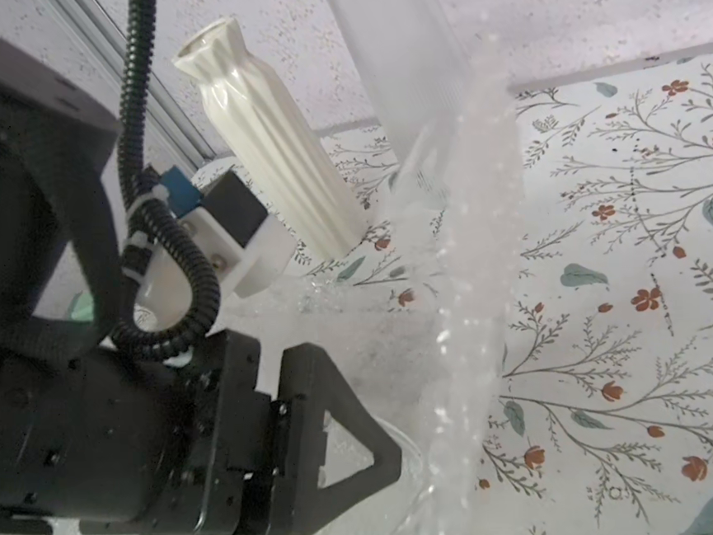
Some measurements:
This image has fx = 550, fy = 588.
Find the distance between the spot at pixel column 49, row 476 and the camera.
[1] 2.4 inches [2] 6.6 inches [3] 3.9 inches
[2] 6.6 inches
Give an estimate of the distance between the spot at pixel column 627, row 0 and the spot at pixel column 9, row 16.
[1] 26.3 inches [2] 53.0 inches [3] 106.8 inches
[1] 26.3 inches
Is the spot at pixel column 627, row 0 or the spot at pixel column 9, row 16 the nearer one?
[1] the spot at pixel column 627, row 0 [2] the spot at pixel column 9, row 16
[1] the spot at pixel column 627, row 0
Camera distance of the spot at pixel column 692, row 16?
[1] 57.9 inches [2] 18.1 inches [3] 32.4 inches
[2] 18.1 inches
